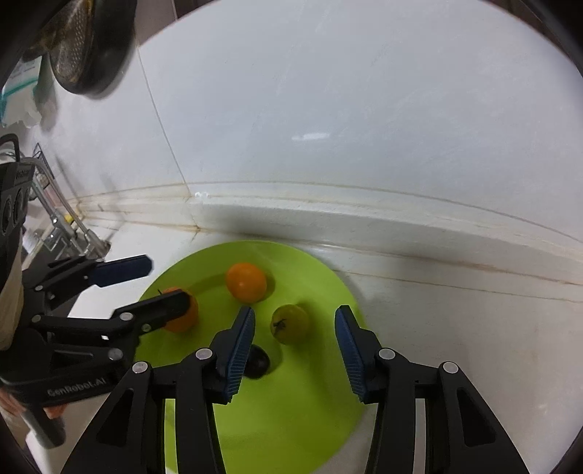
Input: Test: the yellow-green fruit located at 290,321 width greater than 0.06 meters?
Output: No.
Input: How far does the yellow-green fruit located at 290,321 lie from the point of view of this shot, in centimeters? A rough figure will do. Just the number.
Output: 15
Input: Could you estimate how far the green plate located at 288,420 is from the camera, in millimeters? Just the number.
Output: 118
